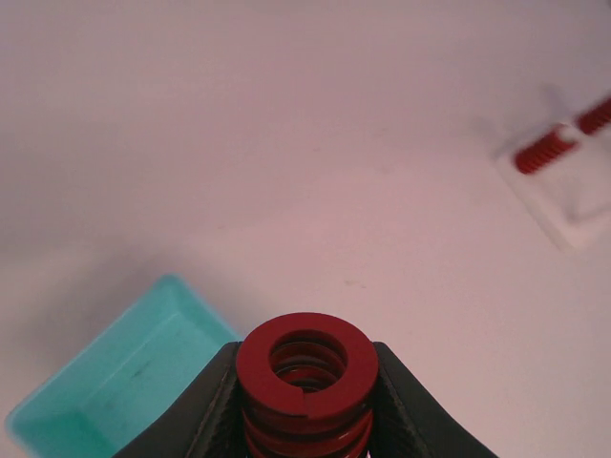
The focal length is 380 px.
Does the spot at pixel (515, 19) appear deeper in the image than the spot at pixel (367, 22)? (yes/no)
yes
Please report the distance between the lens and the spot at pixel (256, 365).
8.0 centimeters
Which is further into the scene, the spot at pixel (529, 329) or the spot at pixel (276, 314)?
the spot at pixel (529, 329)
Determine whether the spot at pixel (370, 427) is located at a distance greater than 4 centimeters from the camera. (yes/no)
yes
